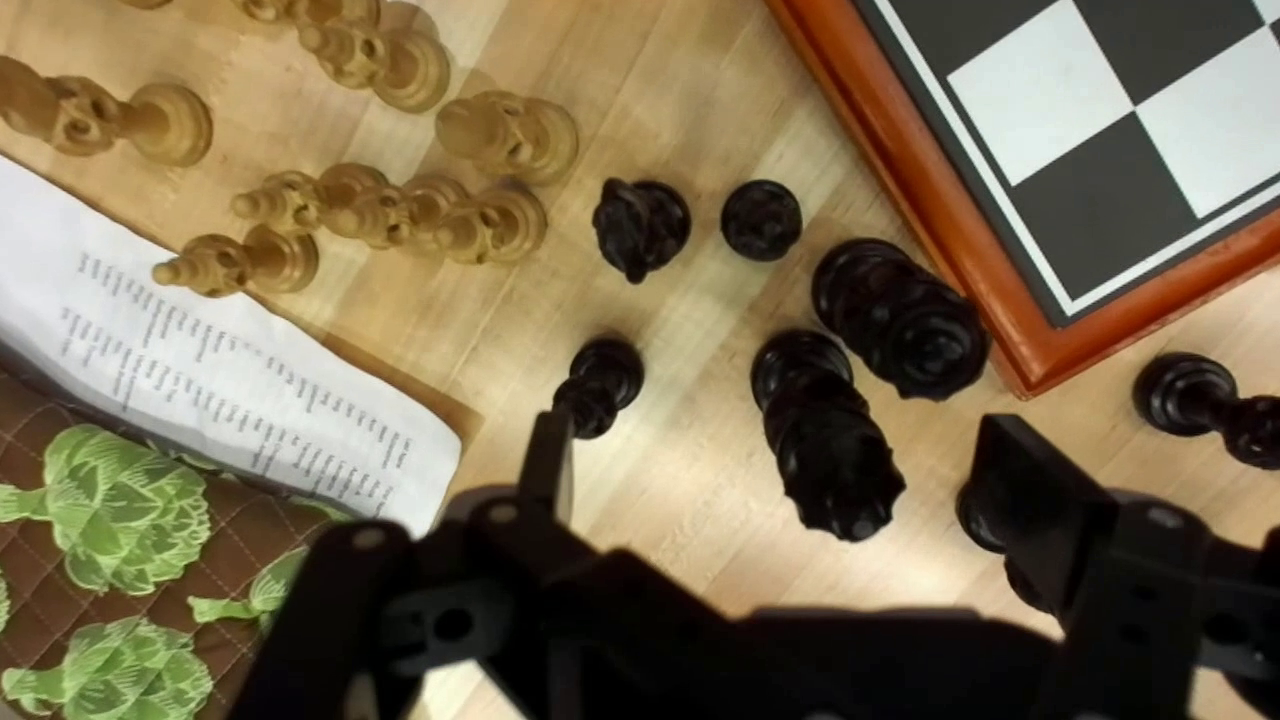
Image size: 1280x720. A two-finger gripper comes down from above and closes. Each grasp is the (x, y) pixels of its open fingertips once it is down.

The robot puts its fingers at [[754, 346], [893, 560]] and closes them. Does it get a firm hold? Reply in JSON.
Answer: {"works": true}

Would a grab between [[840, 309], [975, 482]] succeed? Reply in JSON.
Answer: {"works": false, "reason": "slips"}

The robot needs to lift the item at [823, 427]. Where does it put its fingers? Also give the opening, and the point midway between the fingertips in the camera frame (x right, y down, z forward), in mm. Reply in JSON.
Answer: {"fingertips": [[774, 357], [887, 543]], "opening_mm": 59, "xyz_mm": [50, 24, 191]}

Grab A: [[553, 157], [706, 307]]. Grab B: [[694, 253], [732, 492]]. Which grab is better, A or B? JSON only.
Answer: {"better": "A", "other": "finger_hits_object"}

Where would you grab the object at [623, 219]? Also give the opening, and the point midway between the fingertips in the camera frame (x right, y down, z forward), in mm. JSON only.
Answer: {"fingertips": [[573, 227], [694, 227]], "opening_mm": 34, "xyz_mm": [-2, -38, 208]}

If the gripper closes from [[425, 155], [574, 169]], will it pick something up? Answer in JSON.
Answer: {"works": true}

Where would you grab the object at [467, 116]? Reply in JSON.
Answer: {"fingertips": [[483, 37], [510, 220]]}

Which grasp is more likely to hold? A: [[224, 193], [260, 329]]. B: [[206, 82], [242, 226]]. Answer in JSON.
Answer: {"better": "A", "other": "finger_hits_object"}

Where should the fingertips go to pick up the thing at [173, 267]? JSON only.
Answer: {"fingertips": [[196, 225], [269, 299]]}

